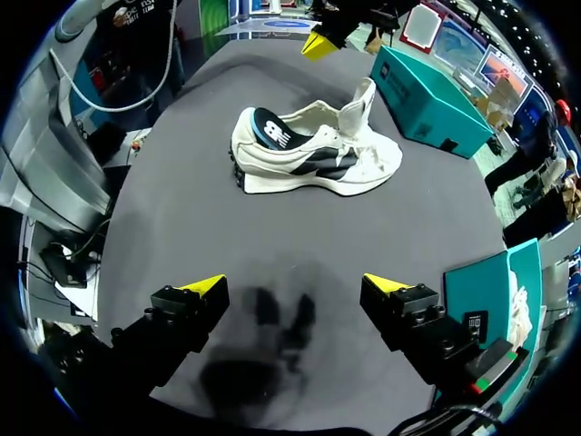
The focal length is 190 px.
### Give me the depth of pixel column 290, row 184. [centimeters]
28.9 centimeters

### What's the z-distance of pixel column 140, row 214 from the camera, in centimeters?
25.7 centimeters

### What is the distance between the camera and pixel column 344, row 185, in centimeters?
28.9 centimeters

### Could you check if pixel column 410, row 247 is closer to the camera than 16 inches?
yes

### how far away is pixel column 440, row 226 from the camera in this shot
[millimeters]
300 millimeters

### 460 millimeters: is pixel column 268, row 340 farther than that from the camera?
no

